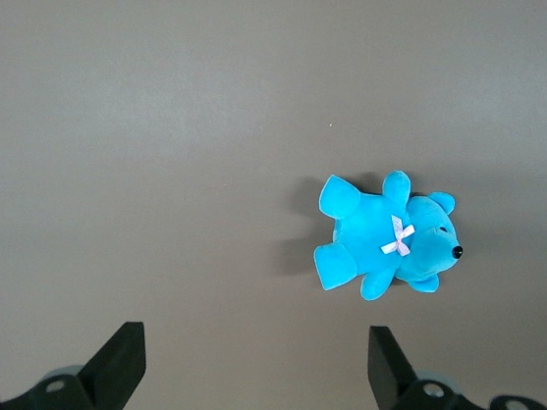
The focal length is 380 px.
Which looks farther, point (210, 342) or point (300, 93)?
point (210, 342)

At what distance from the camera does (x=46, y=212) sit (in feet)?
1.868

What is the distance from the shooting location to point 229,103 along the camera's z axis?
52.4cm

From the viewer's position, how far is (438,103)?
0.504 m

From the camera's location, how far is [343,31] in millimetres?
497

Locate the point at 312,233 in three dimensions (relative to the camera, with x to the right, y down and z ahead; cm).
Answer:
(5.8, 4.2, 55.7)

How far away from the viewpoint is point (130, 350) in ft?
0.428

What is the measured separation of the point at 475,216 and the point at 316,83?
0.945 feet

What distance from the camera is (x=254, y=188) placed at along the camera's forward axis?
54.4 cm

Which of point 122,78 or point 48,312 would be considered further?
point 48,312

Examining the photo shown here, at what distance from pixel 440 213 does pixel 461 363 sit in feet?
0.783

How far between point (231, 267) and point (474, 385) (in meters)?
0.425

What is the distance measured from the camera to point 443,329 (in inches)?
21.95

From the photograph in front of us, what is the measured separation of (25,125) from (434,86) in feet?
1.879

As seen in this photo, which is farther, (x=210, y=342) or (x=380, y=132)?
(x=210, y=342)

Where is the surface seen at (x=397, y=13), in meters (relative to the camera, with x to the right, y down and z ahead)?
(0.161, -0.249, 0.488)

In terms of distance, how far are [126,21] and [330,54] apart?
278 millimetres

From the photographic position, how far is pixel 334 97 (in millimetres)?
513

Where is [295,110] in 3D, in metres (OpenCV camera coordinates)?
(0.030, -0.130, 0.520)

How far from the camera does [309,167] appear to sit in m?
0.532

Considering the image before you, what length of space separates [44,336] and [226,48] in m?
0.528
